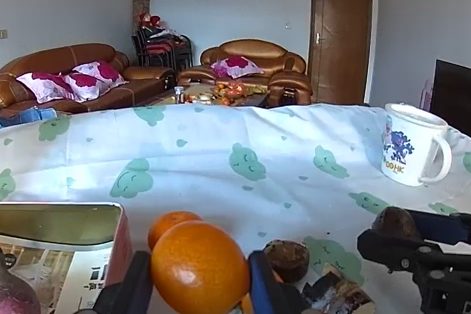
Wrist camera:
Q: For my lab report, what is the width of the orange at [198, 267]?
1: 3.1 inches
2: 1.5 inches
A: 2
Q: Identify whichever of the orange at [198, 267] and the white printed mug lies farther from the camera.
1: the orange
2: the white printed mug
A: 2
